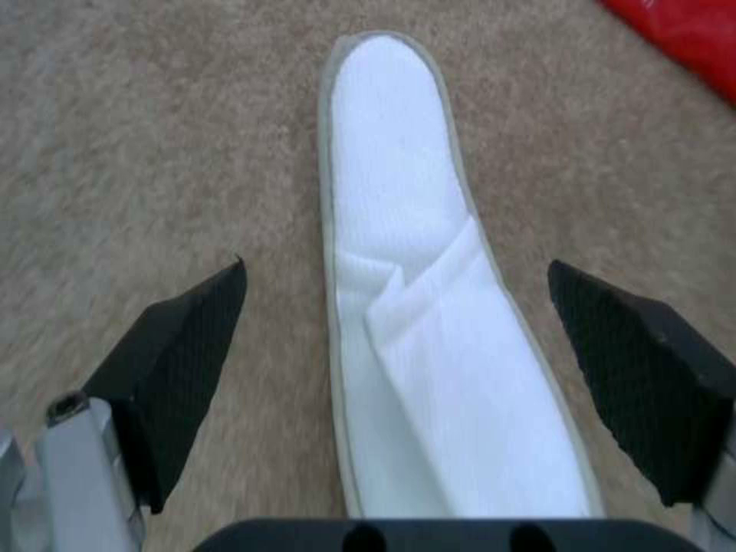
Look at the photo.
**Is it the case that the spot at 665,91 lies farther from the camera than the spot at 73,271? (Y/N)**
Y

**checking depth order, the spot at 646,60 or the spot at 323,508 nearer the camera? Answer in a sentence.**
The spot at 323,508 is nearer.

**What is the direct line distance between the spot at 66,382 and the spot at 73,271? Use mm. Tell me briefly.**
About 48 mm, straight-line.

**If you measured straight from the spot at 323,508 to the spot at 161,44 with a ruler, what would you get? Use mm. Tell me briefly.**
Around 248 mm, point to point.

**Which one is closer up, the spot at 173,142 or the spot at 66,382? Answer in a sentence.**
I'd say the spot at 66,382.

**the depth at the spot at 161,44? Use mm. Tell me briefly.**
Roughly 252 mm.

